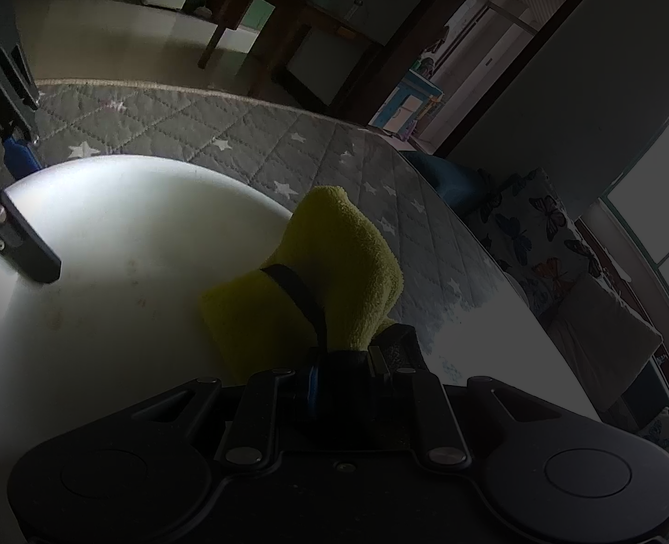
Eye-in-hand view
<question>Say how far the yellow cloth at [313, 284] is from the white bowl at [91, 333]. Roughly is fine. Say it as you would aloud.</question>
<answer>one hundred eight millimetres</answer>
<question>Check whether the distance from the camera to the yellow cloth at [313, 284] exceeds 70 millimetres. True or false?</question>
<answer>true</answer>
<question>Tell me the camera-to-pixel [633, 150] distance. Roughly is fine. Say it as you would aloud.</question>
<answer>one thousand one hundred ninety-five millimetres</answer>
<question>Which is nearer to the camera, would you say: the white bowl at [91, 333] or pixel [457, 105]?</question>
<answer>the white bowl at [91, 333]</answer>
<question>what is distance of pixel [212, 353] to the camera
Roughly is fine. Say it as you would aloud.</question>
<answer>one hundred sixty millimetres</answer>
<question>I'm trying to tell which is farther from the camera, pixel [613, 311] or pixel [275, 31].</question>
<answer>pixel [275, 31]</answer>
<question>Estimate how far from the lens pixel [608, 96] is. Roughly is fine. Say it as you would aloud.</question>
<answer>one thousand two hundred six millimetres</answer>
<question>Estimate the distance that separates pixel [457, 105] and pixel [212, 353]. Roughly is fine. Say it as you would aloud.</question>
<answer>four thousand two hundred seventy-two millimetres</answer>
